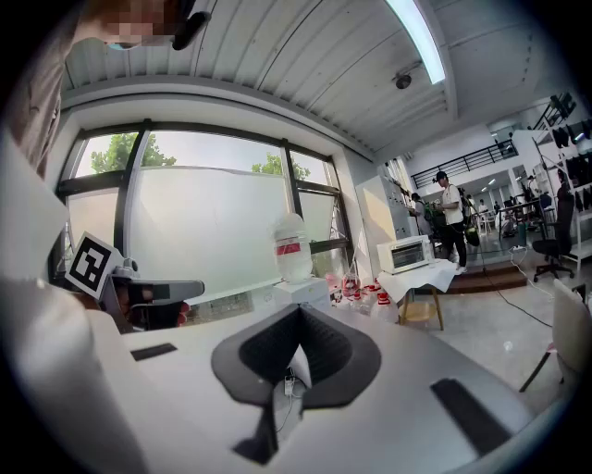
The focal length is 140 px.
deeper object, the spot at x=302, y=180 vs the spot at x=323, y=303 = spot at x=302, y=180
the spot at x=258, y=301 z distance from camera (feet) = 4
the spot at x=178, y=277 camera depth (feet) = 3
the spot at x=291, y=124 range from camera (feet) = 5
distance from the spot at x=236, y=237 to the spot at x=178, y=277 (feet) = 2
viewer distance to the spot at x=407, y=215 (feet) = 7
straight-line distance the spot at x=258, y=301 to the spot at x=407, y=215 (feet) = 9
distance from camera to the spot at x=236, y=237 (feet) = 4
